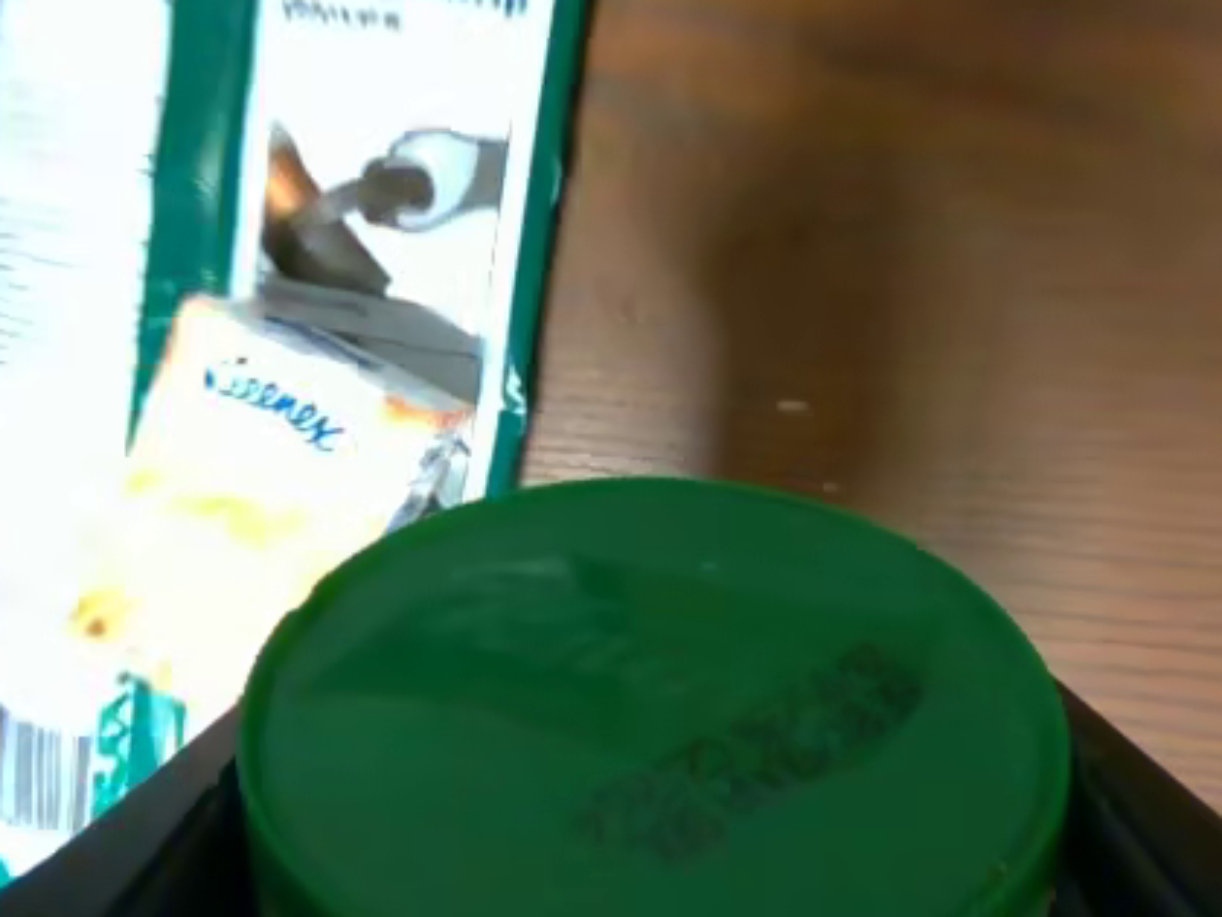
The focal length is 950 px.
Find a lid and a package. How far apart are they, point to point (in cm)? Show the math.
Lid: pixel (647, 714), depth: about 7.0 cm
Package: pixel (283, 71), depth: about 19.0 cm
Offset in the image plane: about 11.6 cm
Depth offset = 19.0 - 7.0 = 12.0 cm
Straight-line distance = sqrt(offset in the image plane^2 + depth offset^2) = sqrt(11.6^2 + 12.0^2) = 16.7 cm
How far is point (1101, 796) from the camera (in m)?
0.066
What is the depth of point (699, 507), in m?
0.087
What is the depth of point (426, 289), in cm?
18.9
